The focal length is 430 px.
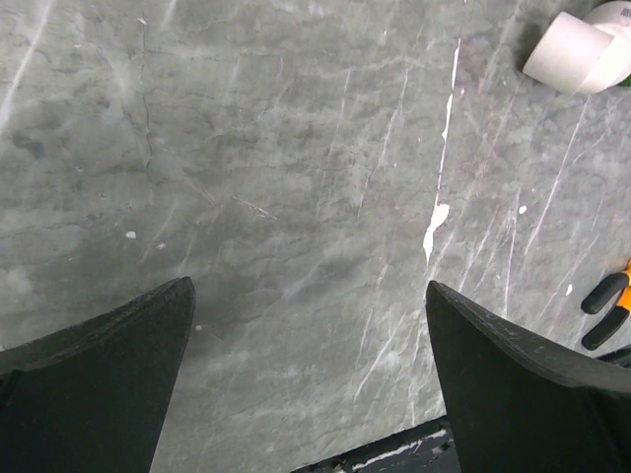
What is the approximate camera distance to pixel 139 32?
13.4cm

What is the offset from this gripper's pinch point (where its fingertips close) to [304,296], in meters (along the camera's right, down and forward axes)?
(-0.002, 0.008, 0.040)

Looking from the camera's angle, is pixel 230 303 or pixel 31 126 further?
pixel 230 303

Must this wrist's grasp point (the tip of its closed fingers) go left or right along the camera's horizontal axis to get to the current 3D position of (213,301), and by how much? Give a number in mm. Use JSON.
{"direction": "left", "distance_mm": 37}

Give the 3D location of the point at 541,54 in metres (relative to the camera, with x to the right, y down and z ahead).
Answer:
(0.119, -0.096, 0.220)

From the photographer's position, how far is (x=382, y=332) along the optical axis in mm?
221

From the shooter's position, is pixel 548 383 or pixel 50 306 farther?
pixel 50 306

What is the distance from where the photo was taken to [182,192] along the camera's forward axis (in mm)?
151

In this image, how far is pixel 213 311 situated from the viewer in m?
0.167

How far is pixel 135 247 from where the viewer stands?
0.146 meters

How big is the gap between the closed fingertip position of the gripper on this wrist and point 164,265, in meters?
0.052

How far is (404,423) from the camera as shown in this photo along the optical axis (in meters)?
0.247

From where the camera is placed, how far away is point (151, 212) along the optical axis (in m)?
0.147

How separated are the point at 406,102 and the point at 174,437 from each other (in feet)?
0.578

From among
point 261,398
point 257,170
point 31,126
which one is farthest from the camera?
point 261,398

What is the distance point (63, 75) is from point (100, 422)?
9.8 cm

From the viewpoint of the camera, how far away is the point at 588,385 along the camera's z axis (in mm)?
62

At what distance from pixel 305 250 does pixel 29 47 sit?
11.6 cm

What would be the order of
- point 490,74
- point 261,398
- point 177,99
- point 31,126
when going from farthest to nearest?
point 490,74 → point 261,398 → point 177,99 → point 31,126

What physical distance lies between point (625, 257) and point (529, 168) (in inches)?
7.72

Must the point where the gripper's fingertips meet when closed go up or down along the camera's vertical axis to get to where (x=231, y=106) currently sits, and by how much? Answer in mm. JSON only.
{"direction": "up", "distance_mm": 65}

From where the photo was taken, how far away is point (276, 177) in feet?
0.559

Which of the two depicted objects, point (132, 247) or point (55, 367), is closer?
point (55, 367)

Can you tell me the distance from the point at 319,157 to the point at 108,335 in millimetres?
114

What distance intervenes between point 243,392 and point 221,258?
6.1 cm

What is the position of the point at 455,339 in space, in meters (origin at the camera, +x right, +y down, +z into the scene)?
(0.039, 0.029, 0.117)

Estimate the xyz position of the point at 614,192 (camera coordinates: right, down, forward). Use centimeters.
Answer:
(24.7, -3.6, 34.2)
